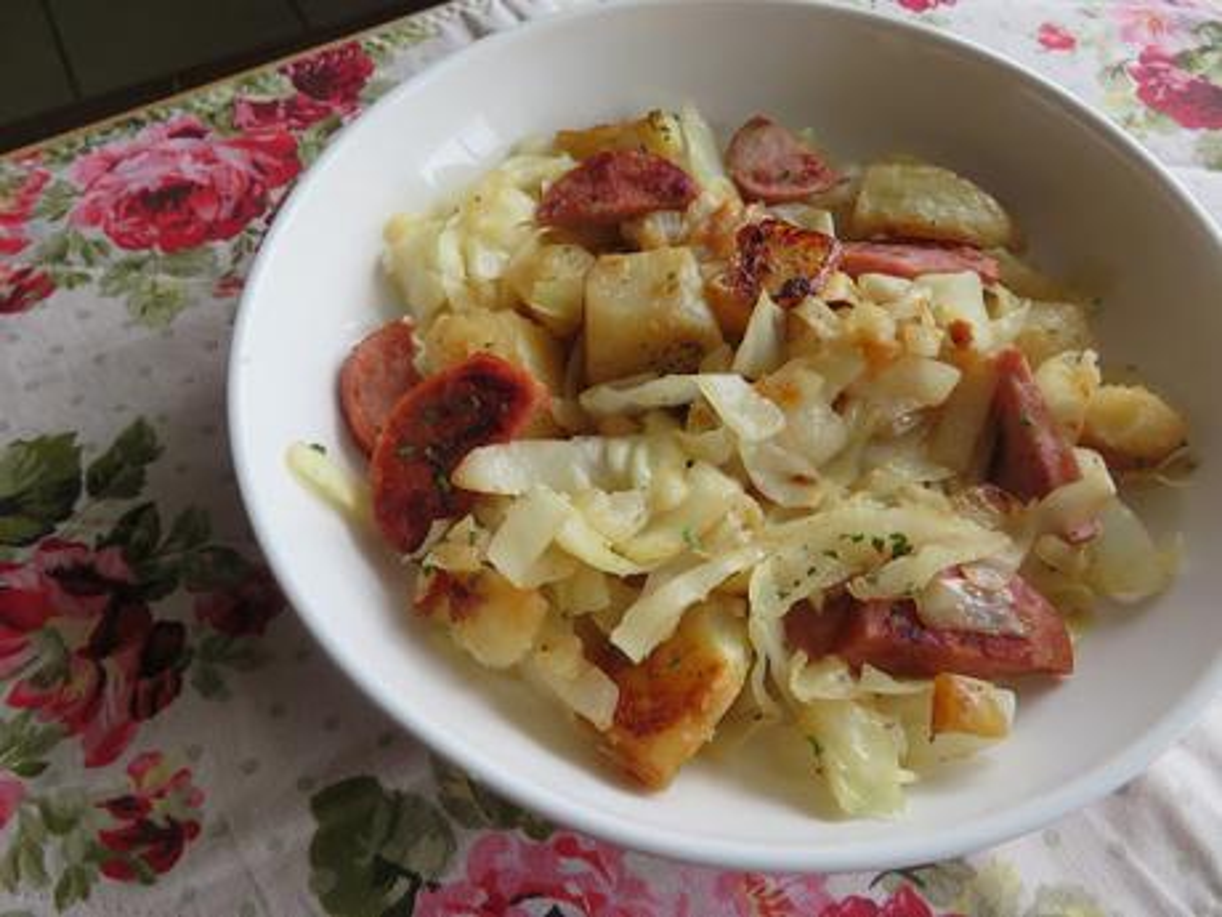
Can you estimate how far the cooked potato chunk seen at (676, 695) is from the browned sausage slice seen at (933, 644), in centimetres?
about 4.7 cm

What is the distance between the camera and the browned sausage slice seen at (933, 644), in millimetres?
about 341 mm

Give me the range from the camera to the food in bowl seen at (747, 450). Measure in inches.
about 14.2 in

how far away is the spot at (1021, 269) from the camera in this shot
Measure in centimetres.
about 41.1 cm

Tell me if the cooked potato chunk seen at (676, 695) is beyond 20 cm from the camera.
yep

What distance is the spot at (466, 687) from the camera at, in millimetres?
about 342 mm

